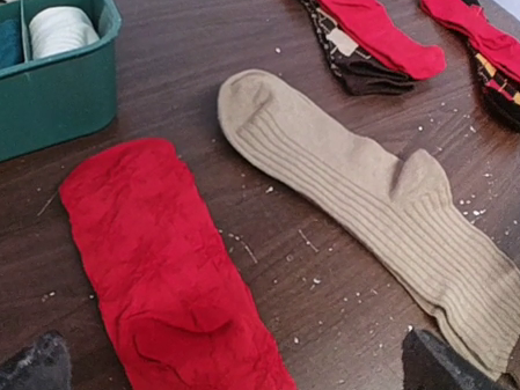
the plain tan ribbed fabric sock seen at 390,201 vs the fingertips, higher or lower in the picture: Higher.
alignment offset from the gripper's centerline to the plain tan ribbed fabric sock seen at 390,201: Right 107 mm; down 50 mm.
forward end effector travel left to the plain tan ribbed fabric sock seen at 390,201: 160 mm.
